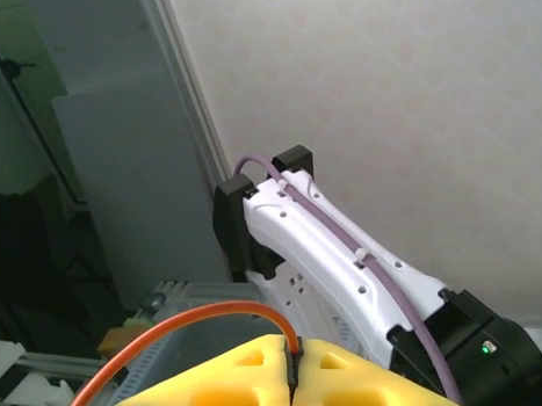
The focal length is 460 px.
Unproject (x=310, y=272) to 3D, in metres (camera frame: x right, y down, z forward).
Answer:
(0.031, 0.053, 0.356)

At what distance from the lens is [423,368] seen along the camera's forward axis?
0.872 ft

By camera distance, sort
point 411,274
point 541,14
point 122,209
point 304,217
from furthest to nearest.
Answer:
point 122,209 > point 541,14 > point 304,217 > point 411,274

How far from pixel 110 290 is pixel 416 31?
235.0 centimetres

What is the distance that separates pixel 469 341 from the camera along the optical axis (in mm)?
274

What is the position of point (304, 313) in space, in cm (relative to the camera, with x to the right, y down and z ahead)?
(3.5, 11.5, 47.8)

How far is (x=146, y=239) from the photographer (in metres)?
2.12

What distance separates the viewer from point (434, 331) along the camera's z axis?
286 millimetres

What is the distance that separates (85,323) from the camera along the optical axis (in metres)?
2.34

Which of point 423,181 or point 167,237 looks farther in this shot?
point 167,237

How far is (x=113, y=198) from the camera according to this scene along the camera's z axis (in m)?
2.05

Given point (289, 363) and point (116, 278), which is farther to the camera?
point (116, 278)

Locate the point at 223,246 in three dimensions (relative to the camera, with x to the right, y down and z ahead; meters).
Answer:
(-0.047, 0.043, 0.464)

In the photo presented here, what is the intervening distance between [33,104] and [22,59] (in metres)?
0.27

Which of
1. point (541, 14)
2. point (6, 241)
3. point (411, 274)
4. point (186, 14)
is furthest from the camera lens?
point (6, 241)

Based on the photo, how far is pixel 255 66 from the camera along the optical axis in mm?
691

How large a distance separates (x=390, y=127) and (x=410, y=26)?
0.15 m

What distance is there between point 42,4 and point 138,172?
28.22 inches

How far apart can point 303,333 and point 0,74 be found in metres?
2.82

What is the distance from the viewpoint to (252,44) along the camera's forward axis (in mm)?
672

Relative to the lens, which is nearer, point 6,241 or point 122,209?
point 6,241

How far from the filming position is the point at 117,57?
5.619 feet

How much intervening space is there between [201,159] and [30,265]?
4.643 ft
